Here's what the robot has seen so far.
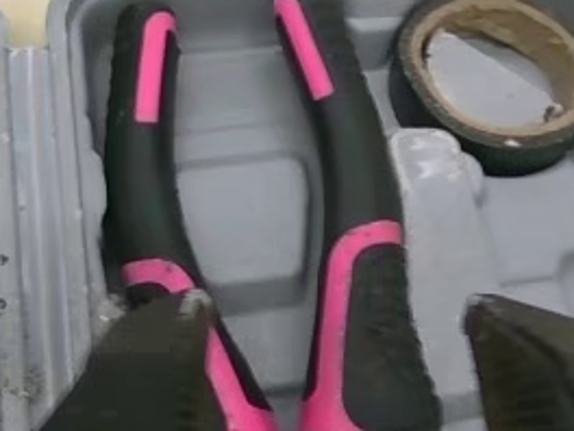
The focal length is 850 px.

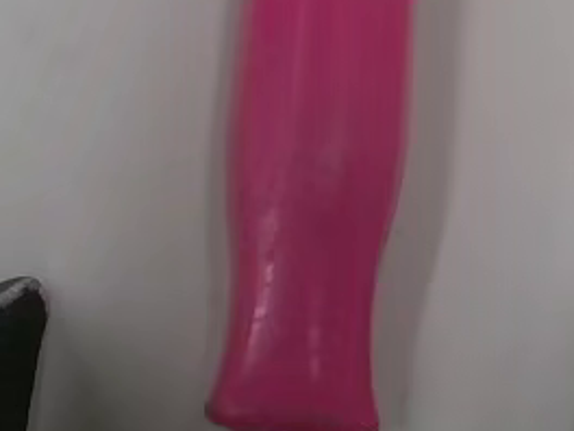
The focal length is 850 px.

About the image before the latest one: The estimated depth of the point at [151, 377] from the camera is 2.9 inches.
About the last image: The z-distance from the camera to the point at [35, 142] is 4.0 inches.
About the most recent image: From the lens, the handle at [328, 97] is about 3.6 inches away.
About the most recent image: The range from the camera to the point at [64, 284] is 3.9 inches.
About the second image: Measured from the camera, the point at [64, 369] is 3.8 inches away.
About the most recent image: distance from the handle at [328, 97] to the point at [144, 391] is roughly 1.5 inches
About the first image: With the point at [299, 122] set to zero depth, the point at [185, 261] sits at -1.0 inches.
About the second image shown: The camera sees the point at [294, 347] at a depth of 3.4 inches.
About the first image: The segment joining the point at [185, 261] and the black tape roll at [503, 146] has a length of 2.6 inches.
